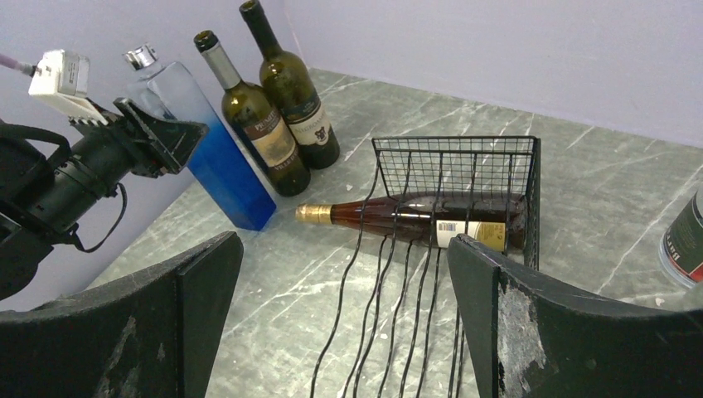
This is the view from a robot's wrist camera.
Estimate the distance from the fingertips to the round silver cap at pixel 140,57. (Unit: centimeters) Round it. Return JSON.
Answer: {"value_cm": 41}
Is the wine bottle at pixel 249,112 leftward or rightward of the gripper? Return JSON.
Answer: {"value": "left"}
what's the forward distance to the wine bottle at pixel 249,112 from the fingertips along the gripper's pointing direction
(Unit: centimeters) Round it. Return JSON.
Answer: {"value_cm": 33}
